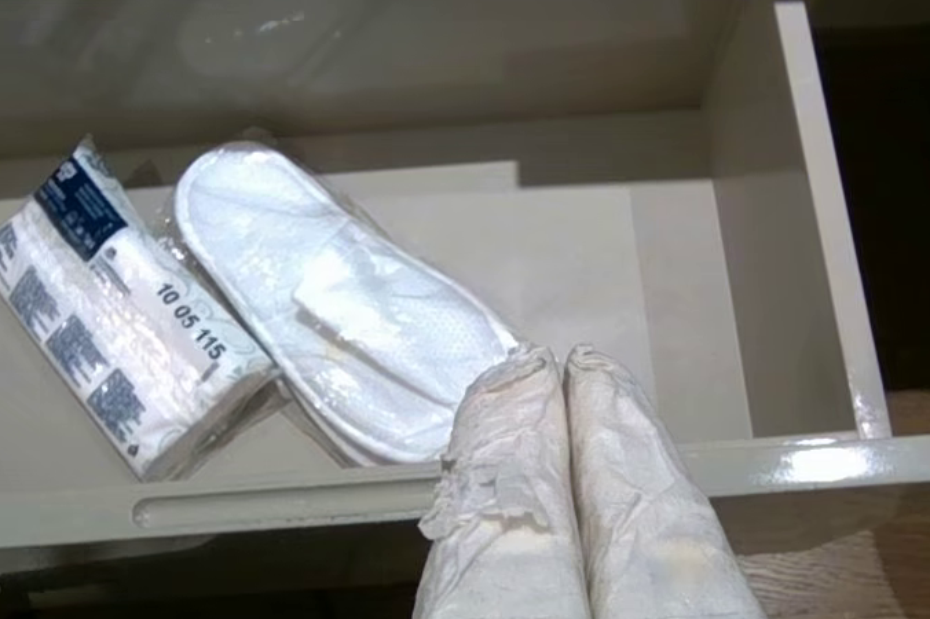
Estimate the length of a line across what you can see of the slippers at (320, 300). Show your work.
True span ≈ 9.8 cm
Opposite edges: (275, 361), (376, 226)
Apparent span = √((376 - 275)² + (361 - 226)²) = 169 px
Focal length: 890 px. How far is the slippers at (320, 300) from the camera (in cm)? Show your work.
Distance from the camera = focal length × true span / apparent span = 890 × 9.8 / 169 = 51.6 cm
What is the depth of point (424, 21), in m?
0.522
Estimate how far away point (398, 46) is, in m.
0.534
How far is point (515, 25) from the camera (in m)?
0.525
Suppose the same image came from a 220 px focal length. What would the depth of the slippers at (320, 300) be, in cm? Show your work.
Distance from the camera = focal length × true span / apparent span = 220 × 9.8 / 169 = 12.8 cm
